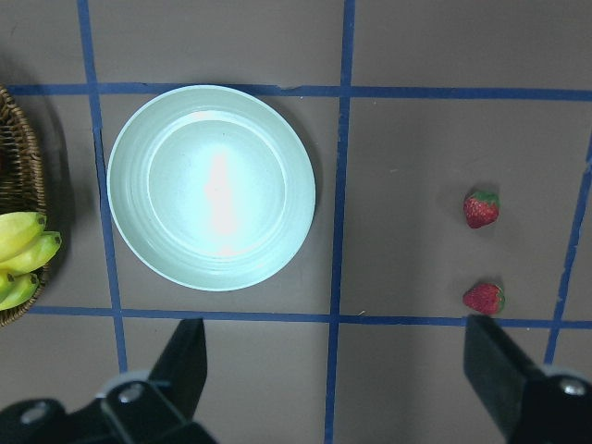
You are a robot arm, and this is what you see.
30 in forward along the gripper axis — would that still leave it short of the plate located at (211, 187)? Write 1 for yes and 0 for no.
0
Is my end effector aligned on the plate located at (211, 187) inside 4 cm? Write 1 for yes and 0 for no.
0
